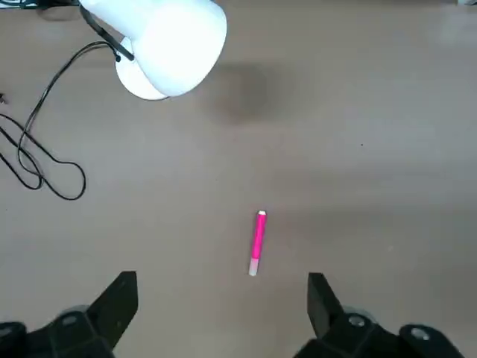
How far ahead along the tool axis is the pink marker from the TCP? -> About 41.3 cm
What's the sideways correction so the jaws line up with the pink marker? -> Right 3.7 cm
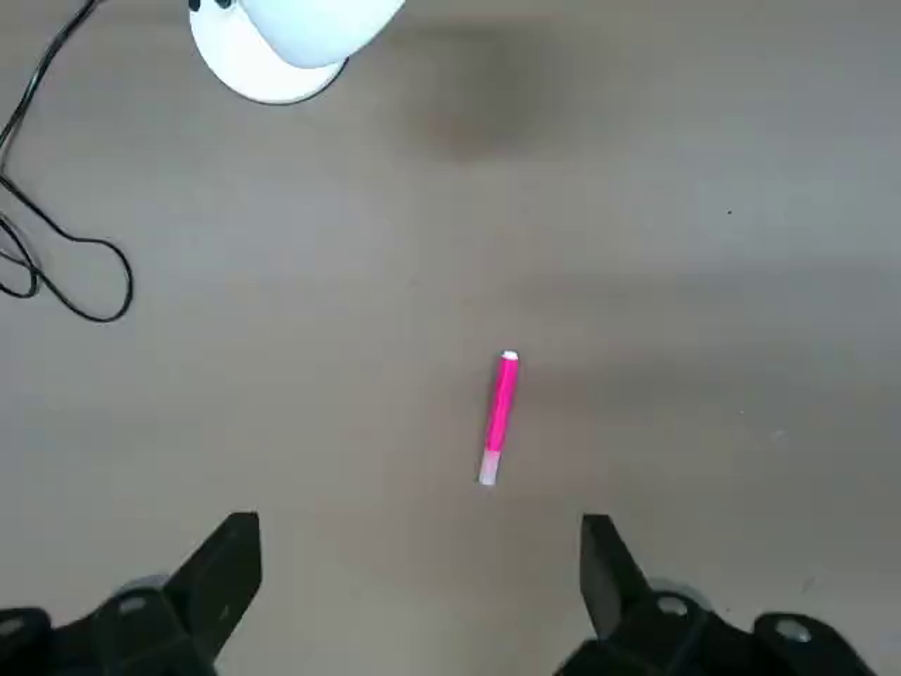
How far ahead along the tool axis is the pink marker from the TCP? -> About 36.1 cm
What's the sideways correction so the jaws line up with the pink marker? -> Right 4.7 cm
